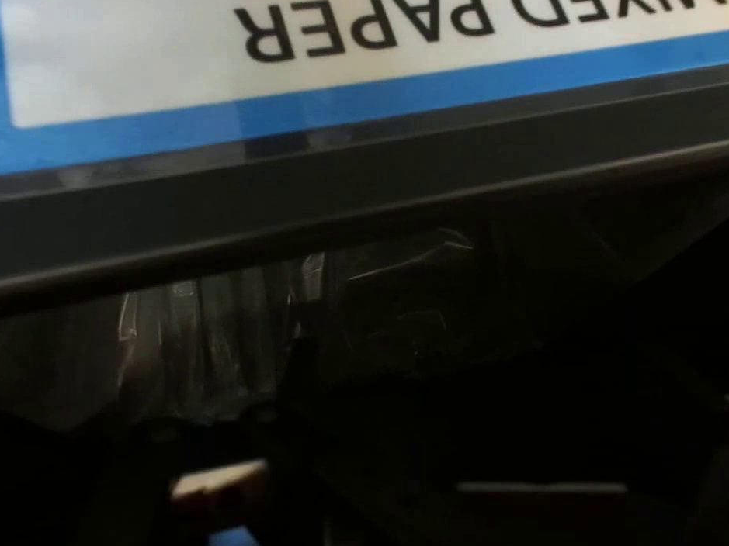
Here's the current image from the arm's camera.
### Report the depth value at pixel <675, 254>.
0.369 m

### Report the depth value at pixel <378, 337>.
0.522 m

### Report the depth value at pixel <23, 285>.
0.117 m

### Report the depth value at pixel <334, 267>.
0.523 m

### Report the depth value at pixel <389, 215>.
0.137 m

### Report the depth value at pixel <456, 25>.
0.155 m

